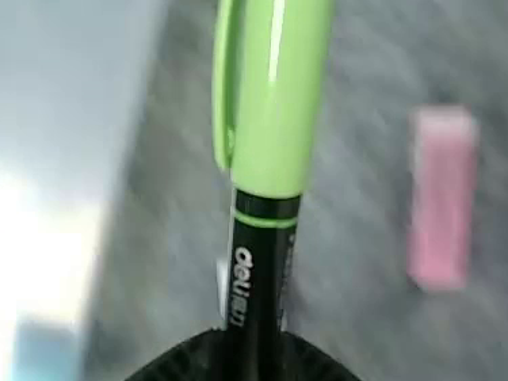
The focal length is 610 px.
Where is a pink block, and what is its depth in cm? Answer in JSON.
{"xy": [442, 197], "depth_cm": 21.3}
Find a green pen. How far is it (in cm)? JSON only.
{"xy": [270, 77], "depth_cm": 10.0}
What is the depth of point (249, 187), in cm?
11.0
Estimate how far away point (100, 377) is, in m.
0.227
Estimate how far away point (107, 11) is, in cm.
19.1
